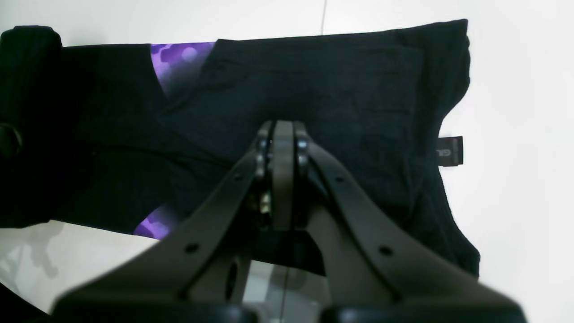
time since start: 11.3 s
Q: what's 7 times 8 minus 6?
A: it's 50
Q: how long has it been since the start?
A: 11.3 seconds
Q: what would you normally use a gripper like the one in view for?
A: it's for grabbing and moving things.
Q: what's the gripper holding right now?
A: it doesn't look like it's holding anything, though its tips are over the dark fabric.
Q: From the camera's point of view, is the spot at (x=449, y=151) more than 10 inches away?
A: no
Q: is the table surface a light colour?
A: yes, it's white
